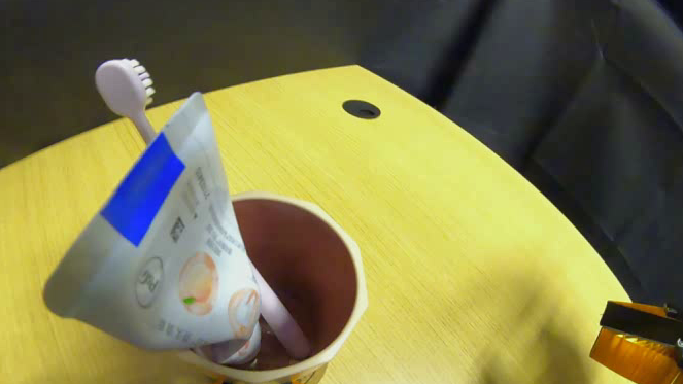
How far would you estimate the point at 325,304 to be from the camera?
0.147 meters

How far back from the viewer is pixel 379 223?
1.011ft

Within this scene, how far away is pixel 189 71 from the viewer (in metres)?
0.330

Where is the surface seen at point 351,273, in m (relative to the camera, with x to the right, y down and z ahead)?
(0.004, 0.033, 0.116)

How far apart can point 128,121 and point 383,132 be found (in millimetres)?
319

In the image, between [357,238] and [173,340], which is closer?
[173,340]

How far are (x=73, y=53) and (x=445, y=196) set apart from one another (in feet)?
1.361

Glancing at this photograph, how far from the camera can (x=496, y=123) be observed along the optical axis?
72.5 cm

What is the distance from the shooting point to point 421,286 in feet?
0.884

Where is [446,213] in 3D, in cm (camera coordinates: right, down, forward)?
(11.5, 2.3, 34.7)

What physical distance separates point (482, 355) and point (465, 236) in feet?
0.459

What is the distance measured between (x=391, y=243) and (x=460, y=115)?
56.7 centimetres

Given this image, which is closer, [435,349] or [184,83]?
[435,349]

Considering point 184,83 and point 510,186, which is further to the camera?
point 510,186

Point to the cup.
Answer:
(286, 280)

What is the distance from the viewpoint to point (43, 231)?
0.202m

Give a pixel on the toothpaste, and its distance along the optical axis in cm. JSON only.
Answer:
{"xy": [165, 247], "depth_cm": 4.9}

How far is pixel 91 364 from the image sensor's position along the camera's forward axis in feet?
0.470

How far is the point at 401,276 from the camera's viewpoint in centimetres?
27.1
